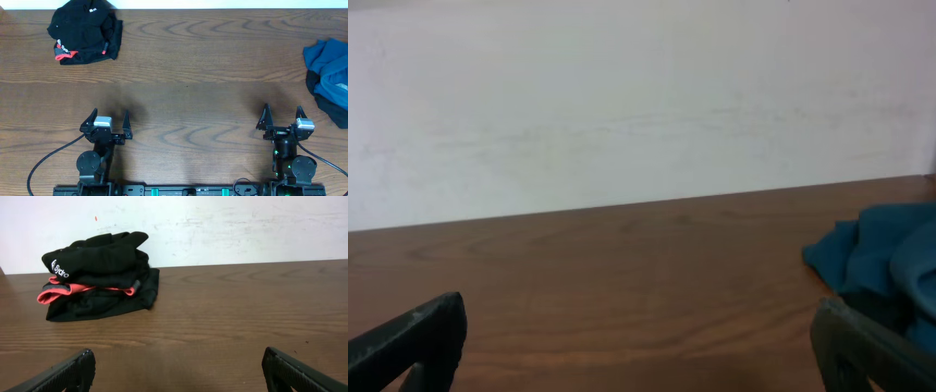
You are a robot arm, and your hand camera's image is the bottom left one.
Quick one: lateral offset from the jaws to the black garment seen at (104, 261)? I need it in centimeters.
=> Should be 14.0 cm to the left.
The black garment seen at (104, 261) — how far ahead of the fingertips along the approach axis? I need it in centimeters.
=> The black garment seen at (104, 261) is 26.8 cm ahead.
